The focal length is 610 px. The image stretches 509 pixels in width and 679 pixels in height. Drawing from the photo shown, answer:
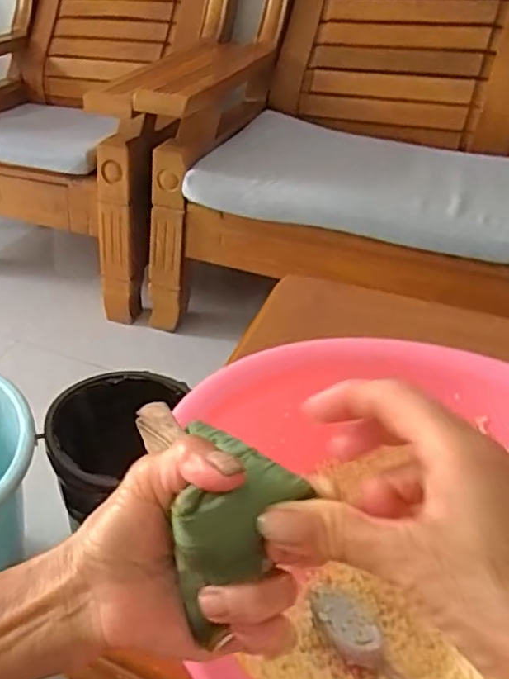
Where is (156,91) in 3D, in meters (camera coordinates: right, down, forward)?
(-0.203, -0.495, 1.167)

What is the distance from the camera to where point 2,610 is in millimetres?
271

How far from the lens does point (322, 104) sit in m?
1.602

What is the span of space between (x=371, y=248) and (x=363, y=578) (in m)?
0.828

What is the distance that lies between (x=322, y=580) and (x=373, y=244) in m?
0.839

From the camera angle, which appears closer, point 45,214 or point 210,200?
point 210,200

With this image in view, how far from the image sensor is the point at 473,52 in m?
1.495

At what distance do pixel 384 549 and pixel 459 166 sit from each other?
4.420 feet

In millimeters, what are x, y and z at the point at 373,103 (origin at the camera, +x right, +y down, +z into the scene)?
(262, -585, 1572)

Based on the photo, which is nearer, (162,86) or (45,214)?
(162,86)

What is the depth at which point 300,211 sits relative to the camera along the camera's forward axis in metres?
1.222

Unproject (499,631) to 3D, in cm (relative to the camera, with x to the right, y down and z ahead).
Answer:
(6.4, 8.1, 20.0)

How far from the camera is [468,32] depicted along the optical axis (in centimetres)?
149.7

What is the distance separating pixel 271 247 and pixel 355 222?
19.1cm

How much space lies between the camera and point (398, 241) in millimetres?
1192

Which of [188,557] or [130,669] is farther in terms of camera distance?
[130,669]

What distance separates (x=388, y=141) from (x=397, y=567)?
1.471 metres

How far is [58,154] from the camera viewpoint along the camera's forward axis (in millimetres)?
1352

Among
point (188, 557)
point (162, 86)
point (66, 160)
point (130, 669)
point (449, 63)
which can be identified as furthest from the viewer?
point (449, 63)

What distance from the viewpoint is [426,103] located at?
1537mm

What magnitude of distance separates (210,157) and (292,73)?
14.56 inches

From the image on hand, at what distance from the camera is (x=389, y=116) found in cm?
156.9

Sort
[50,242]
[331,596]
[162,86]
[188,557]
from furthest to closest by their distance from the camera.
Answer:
[50,242], [162,86], [331,596], [188,557]
